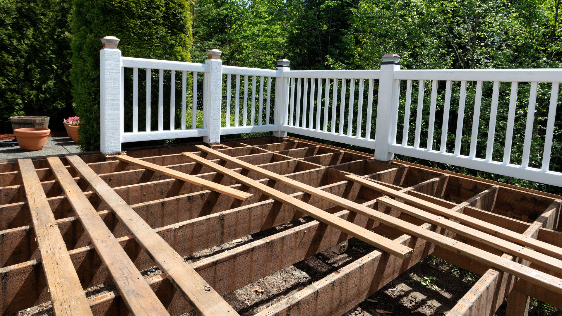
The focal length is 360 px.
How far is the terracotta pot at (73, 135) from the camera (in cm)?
741.4
